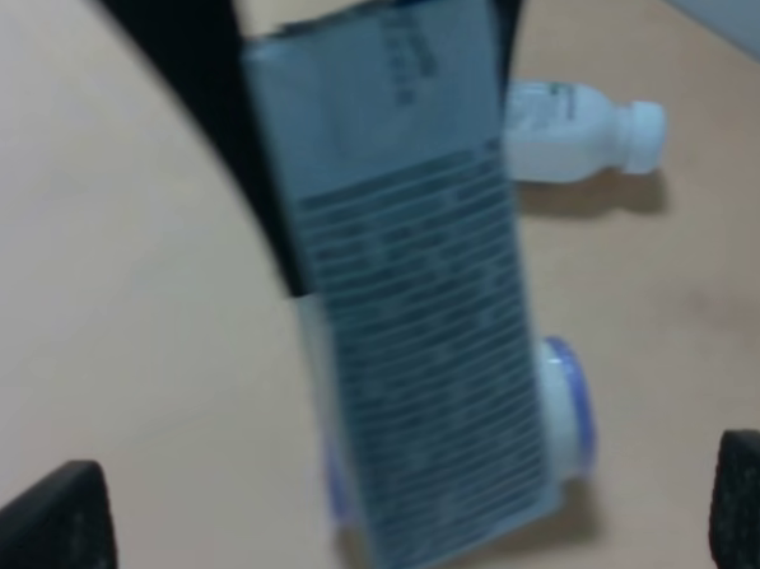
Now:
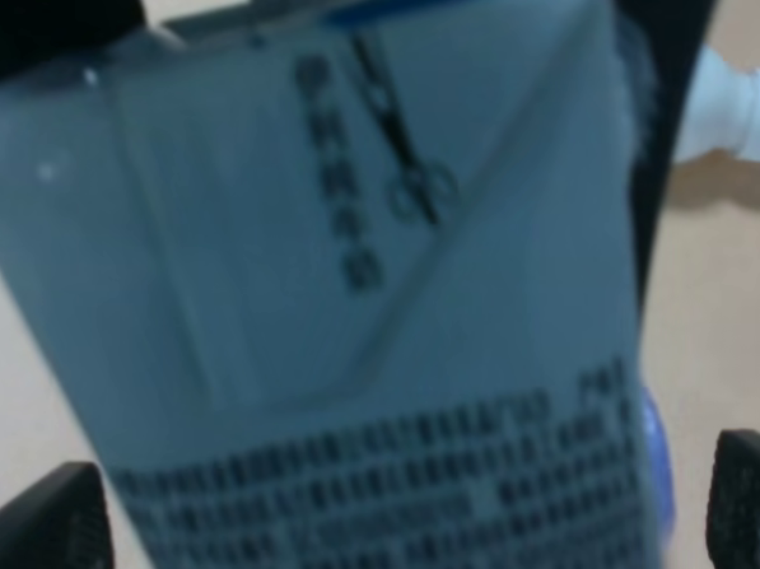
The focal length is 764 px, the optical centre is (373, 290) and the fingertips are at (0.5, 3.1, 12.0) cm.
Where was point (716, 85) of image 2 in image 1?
[600, 115]
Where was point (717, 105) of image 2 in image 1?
[602, 130]
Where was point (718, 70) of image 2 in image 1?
[601, 104]
